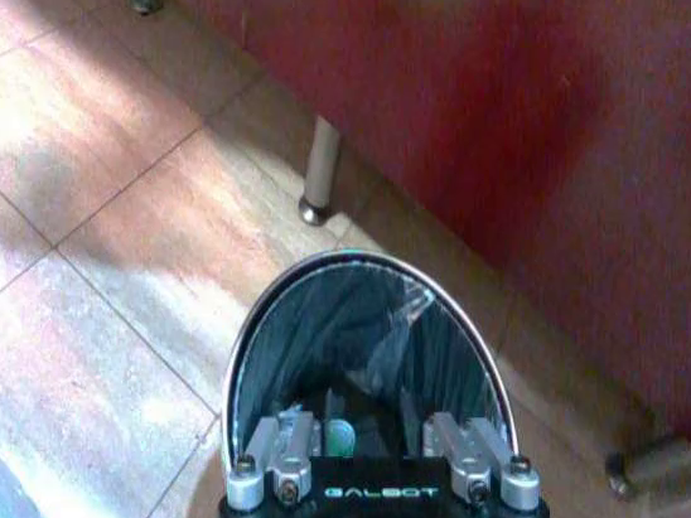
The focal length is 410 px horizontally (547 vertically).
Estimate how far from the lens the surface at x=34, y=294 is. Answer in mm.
602mm
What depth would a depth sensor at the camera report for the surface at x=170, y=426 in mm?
575mm
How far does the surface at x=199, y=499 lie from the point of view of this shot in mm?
536mm
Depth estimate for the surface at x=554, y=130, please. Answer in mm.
423mm
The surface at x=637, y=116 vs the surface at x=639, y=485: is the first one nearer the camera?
yes
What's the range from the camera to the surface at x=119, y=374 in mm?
584mm
